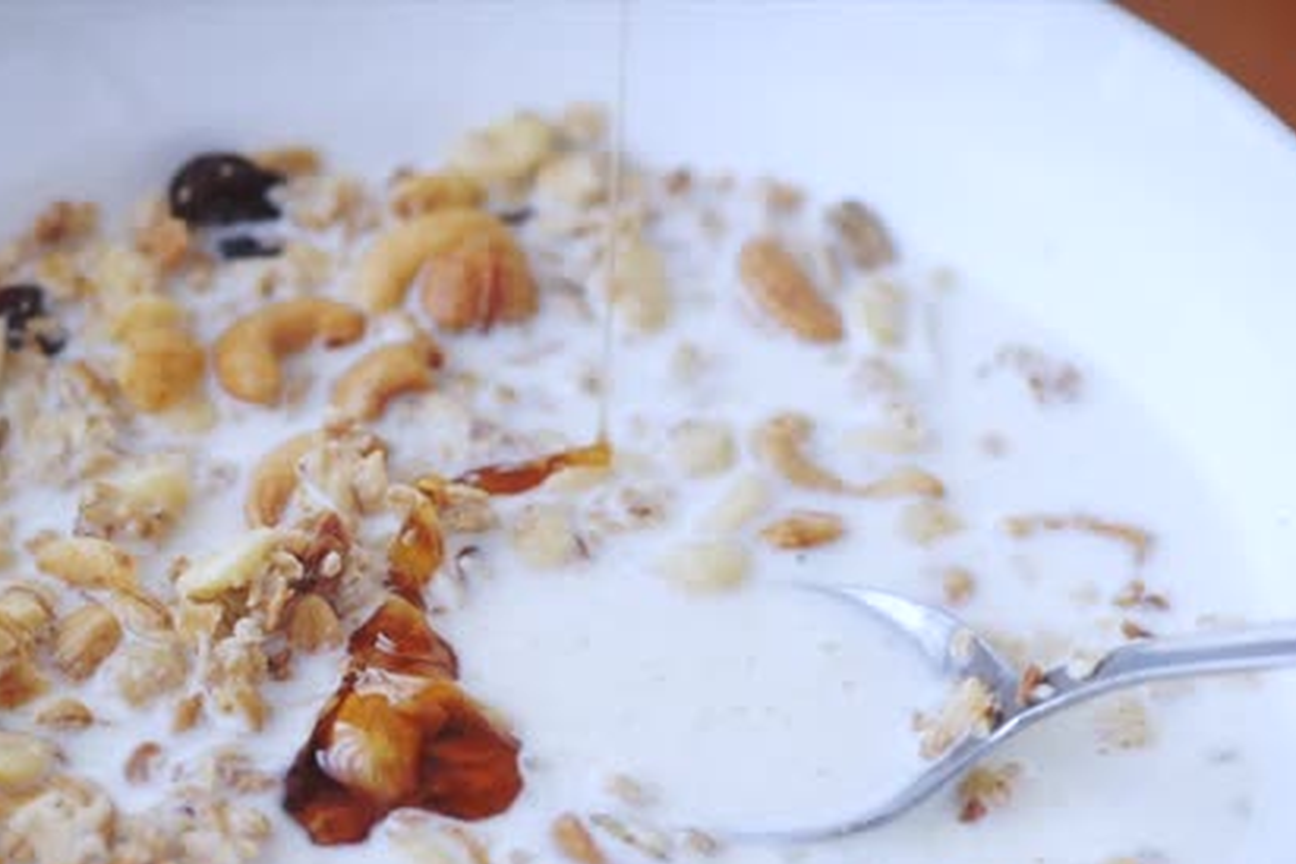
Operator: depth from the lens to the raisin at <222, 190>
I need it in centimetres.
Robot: 39.6 cm
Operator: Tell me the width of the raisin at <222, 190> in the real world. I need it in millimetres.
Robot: 8 mm
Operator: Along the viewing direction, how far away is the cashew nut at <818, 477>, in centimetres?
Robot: 36.7 cm
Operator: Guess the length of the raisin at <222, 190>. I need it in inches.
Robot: 0.5 in
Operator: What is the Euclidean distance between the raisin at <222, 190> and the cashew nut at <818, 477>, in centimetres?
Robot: 8.1 cm
